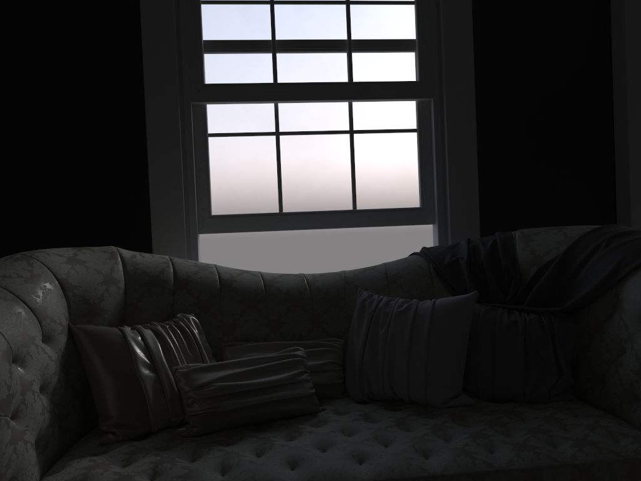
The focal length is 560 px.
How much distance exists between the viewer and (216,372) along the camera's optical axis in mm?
2062

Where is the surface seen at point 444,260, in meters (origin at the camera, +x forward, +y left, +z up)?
(2.65, -0.59, -0.09)

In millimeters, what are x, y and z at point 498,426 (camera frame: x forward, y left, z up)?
(1929, -621, -647)

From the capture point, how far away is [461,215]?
3.19 m

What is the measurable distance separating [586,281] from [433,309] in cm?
63

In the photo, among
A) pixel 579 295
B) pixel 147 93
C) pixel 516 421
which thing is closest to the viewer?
pixel 516 421

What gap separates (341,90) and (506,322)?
1.60m

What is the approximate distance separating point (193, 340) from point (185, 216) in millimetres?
985

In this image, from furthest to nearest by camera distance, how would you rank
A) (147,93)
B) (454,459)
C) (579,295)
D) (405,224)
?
(405,224) > (147,93) > (579,295) > (454,459)

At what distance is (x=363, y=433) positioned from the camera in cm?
191

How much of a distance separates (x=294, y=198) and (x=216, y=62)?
0.86 metres

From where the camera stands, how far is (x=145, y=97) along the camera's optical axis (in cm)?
300

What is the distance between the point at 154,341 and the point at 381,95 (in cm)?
187

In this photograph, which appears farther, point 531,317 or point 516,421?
point 531,317

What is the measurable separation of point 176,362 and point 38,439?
52cm

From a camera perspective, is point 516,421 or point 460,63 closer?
point 516,421

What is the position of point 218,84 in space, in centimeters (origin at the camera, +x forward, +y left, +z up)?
(307, 56, 86)

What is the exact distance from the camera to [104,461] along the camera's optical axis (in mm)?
1755

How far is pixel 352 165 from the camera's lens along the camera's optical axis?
3.22 metres

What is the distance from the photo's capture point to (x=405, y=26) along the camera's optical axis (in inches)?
126

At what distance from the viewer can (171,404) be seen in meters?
2.03

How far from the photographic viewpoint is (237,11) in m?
3.11

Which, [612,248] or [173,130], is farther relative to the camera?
[173,130]
